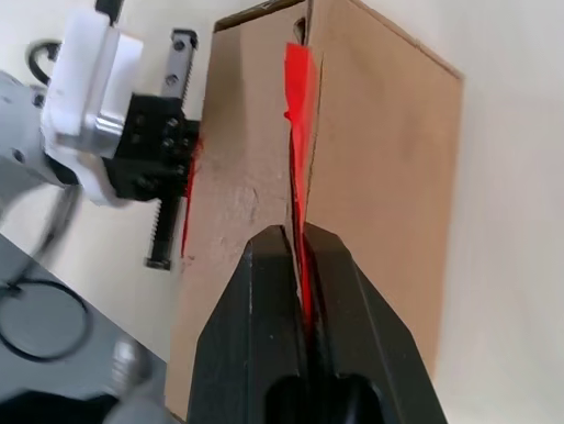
distance camera point <215, 63>
I need it in cm. Leave out the unit.
Answer: 15.1
Using depth, how far is point <455, 263> from point <215, 63> in cm? Leave out the unit.
Answer: 12.9
Looking at this photo, is point <263, 299> or point <82, 154> farther from where the picture was taken?
Answer: point <82, 154>
Point <459, 327> — depth in cm? Leave out the unit.
Answer: 18.6
how far between point <184, 93> and point <459, 327>
I need it in cm. Leave out the unit.
Answer: 16.0
Is point <455, 263> at less than 10 cm from the camera?
Answer: no
